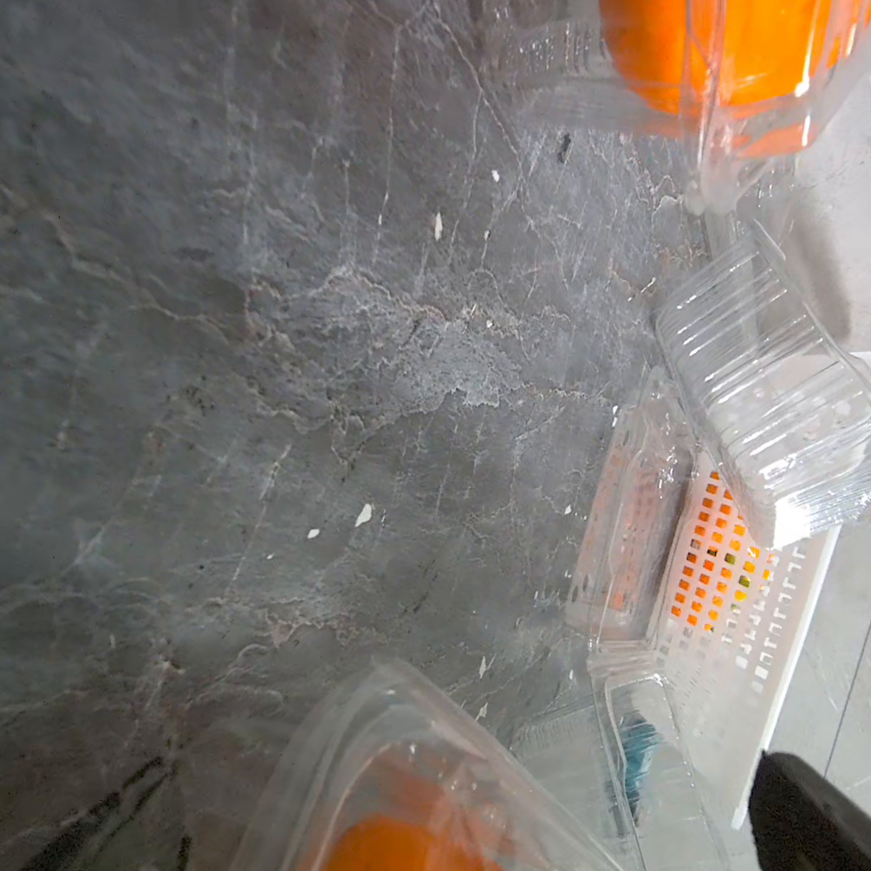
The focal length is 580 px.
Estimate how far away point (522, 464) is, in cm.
21.4
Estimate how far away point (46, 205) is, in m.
0.077
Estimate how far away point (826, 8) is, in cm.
11.6
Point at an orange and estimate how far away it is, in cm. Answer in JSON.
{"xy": [664, 20], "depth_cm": 12.5}
